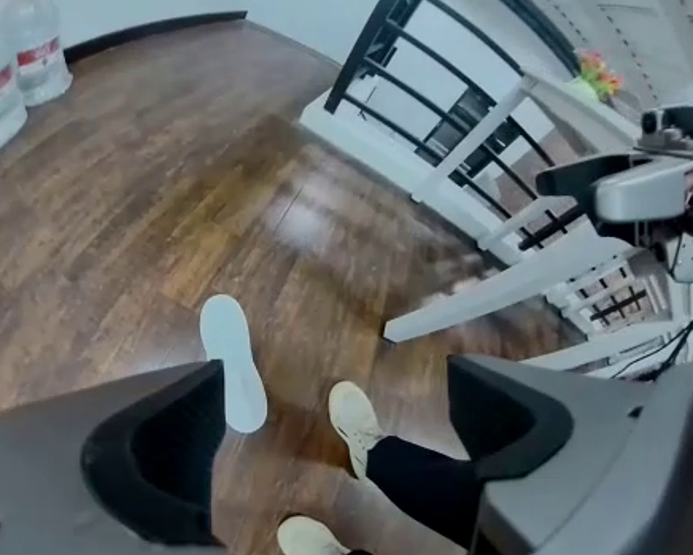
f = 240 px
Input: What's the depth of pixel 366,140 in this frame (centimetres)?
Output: It's about 106.1cm away.
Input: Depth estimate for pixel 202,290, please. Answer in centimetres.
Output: Somewhere near 56.8cm.
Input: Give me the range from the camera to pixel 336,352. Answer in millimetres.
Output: Pixel 336,352 sits about 684mm away.
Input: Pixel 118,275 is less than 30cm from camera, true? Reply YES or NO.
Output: NO
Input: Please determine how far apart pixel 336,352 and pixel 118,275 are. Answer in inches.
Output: Just about 24.6in.
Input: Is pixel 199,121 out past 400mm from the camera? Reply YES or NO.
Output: YES
